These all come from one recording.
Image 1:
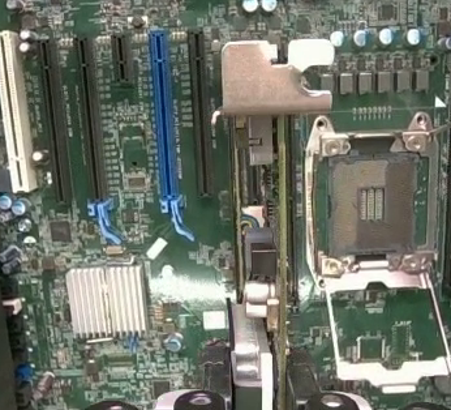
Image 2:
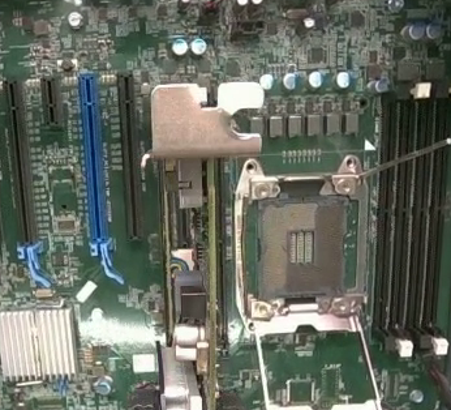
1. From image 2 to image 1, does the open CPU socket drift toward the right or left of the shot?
right
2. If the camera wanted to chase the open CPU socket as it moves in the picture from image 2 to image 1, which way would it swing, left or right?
right
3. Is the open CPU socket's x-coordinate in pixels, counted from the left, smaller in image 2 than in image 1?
yes
